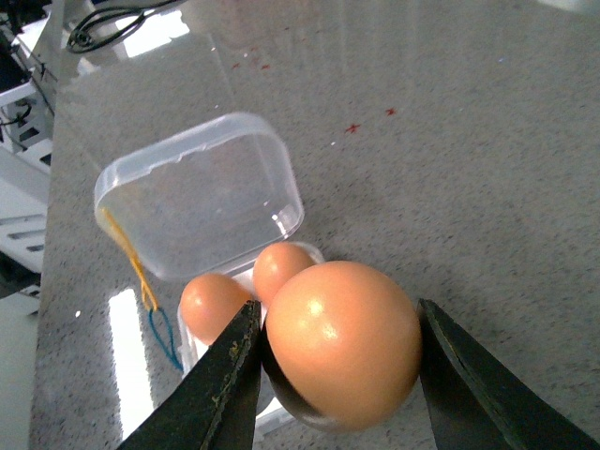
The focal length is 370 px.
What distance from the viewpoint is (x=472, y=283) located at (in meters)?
0.251

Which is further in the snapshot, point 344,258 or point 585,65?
point 585,65

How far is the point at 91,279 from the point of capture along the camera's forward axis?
328 millimetres

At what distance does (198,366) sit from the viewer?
2.84 inches

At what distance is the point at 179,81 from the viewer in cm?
56.3

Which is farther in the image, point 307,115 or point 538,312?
point 307,115

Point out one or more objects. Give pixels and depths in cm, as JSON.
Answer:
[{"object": "egg", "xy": [343, 343], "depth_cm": 8.1}]

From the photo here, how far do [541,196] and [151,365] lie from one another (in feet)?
1.035

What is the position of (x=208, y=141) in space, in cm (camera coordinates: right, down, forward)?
(-4.4, -4.2, 17.6)

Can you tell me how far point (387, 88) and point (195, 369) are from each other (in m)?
0.418

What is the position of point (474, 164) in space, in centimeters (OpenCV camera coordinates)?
(15.0, -5.6, 32.1)

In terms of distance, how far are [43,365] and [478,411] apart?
0.322 m

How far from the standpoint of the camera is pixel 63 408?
256 mm

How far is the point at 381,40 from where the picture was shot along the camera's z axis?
1.653 feet

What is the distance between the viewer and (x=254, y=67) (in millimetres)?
537

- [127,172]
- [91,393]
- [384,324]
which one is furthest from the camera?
[91,393]

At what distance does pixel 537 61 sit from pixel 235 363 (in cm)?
46.8

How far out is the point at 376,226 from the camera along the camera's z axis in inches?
11.81
